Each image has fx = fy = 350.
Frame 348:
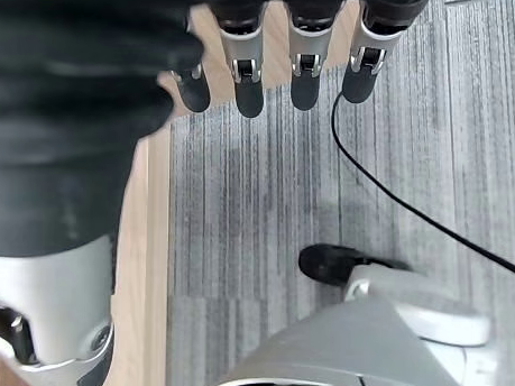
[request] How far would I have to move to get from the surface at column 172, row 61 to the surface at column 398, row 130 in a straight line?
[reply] Around 58.1cm
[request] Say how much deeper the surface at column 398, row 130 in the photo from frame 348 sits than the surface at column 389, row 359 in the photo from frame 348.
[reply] Around 43.5cm
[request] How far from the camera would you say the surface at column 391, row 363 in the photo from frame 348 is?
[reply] Around 14.7cm
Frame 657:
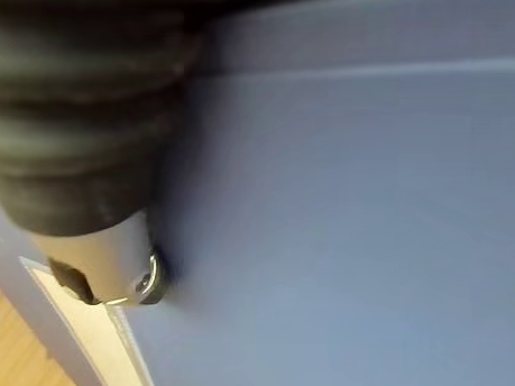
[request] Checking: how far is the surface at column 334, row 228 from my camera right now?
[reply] Around 8.1cm
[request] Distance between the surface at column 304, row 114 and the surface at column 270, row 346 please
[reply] Around 8.1cm
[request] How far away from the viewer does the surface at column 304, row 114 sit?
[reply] Around 7.1cm
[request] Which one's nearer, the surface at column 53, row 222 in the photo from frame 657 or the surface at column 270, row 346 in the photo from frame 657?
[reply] The surface at column 53, row 222 in the photo from frame 657
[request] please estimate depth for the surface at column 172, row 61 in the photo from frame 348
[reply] Around 6.3cm
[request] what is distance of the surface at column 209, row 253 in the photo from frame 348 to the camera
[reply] Around 67.4cm
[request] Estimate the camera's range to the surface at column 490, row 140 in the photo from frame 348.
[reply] Around 54.4cm
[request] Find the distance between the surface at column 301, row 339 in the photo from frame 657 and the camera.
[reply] Around 10.7cm
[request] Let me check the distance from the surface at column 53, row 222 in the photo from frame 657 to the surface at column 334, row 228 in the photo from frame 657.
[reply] Around 6.6cm
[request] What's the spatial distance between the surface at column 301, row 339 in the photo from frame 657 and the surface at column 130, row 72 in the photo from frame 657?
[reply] Around 8.7cm
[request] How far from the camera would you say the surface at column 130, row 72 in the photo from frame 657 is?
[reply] Around 6.3cm
